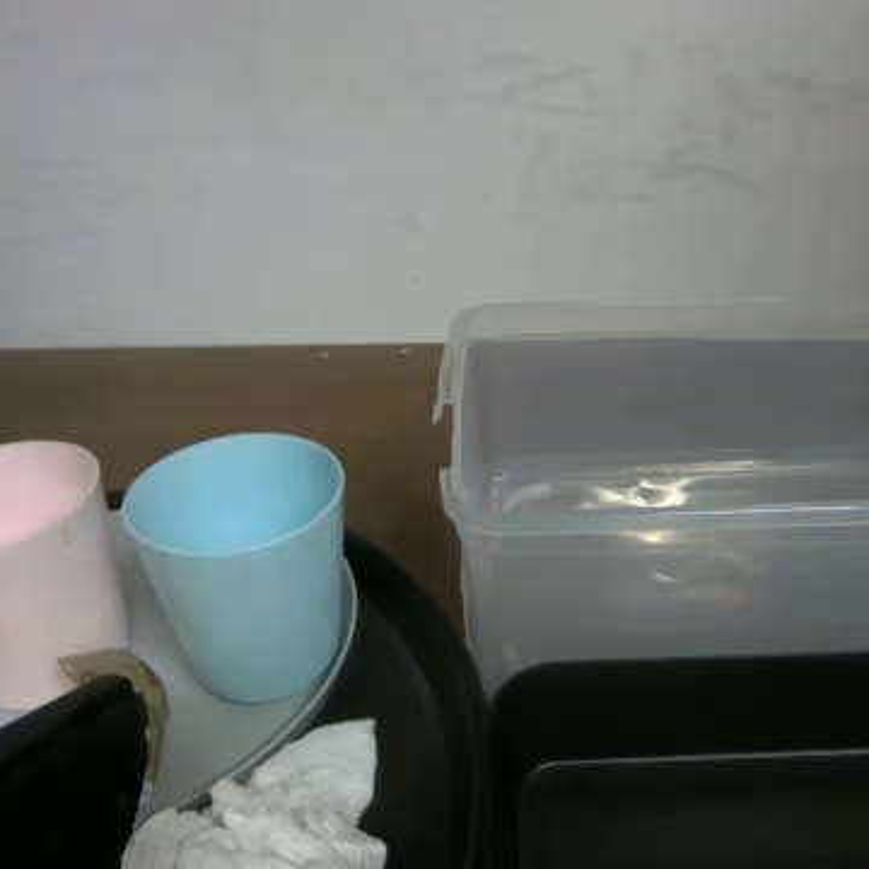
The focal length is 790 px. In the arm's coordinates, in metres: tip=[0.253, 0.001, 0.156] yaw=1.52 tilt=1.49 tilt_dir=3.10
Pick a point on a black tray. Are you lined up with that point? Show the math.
Black tray: pixel (669, 761)
Spot straight below the gripper: below the picture
Offset right in the picture ≈ 0.053 m
Offset up in the picture ≈ 0.126 m
Picture right, in the arm's axes = (cos(yaw), sin(yaw)) = (cos(1.52), sin(1.52)) = (0.051, 0.999)
Picture up, in the arm's axes = (-sin(yaw), cos(yaw)) = (-0.999, 0.051)
Move = offset right × picture right + offset up × picture up = 0.053 × (0.051, 0.999) + 0.126 × (-0.999, 0.051) = (-0.123, 0.059) m
Target = tip + move = (0.253, 0.001) + (-0.123, 0.059) = (0.130, 0.060) m
Distance to move = √((-0.123)² + 0.059²) = 0.136 m
Lined up (within 0.02 m)? 0.136 ≥ 0.02, so no
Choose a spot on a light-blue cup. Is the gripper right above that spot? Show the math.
Light-blue cup: pixel (235, 505)
Spot straight below the gripper: below the picture
Offset right in the picture ≈ -0.117 m
Offset up in the picture ≈ 0.197 m
Picture right, in the arm's axes = (cos(yaw), sin(yaw)) = (cos(1.52), sin(1.52)) = (0.051, 0.999)
Picture up, in the arm's axes = (-sin(yaw), cos(yaw)) = (-0.999, 0.051)
Move = offset right × picture right + offset up × picture up = -0.117 × (0.051, 0.999) + 0.197 × (-0.999, 0.051) = (-0.203, -0.107) m
Target = tip + move = (0.253, 0.001) + (-0.203, -0.107) = (0.050, -0.106) m
Distance to move = √((-0.203)² + (-0.107)²) = 0.229 m
Lined up (within 0.02 m)? 0.229 ≥ 0.02, so no
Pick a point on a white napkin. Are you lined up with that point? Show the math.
White napkin: pixel (276, 824)
Spot straight below the gripper: below the picture
Offset right in the picture ≈ -0.073 m
Offset up in the picture ≈ 0.077 m
Picture right, in the arm's axes = (cos(yaw), sin(yaw)) = (cos(1.52), sin(1.52)) = (0.051, 0.999)
Picture up, in the arm's axes = (-sin(yaw), cos(yaw)) = (-0.999, 0.051)
Move = offset right × picture right + offset up × picture up = -0.073 × (0.051, 0.999) + 0.077 × (-0.999, 0.051) = (-0.081, -0.069) m
Target = tip + move = (0.253, 0.001) + (-0.081, -0.069) = (0.172, -0.068) m
Distance to move = √((-0.081)² + (-0.069)²) = 0.106 m
Lined up (within 0.02 m)? 0.106 ≥ 0.02, so no
